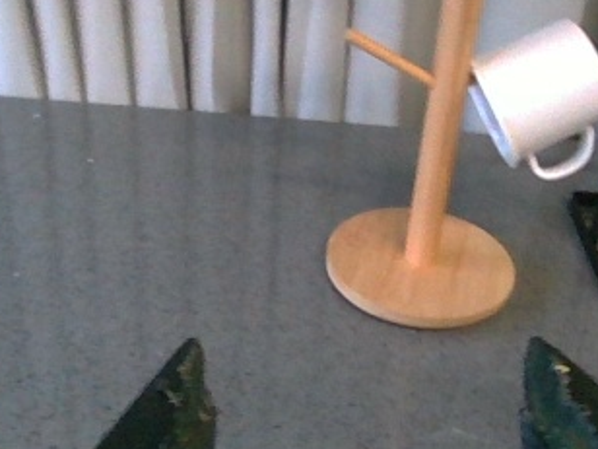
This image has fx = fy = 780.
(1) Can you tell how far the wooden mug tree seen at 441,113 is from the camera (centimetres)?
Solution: 46.4 cm.
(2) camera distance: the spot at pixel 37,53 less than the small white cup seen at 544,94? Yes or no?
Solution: No.
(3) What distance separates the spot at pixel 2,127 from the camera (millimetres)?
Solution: 700 mm.
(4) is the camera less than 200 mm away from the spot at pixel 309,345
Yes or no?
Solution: No.
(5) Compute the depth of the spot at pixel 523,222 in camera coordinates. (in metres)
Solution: 0.612 m.
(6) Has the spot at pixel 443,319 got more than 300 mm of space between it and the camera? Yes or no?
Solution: Yes.
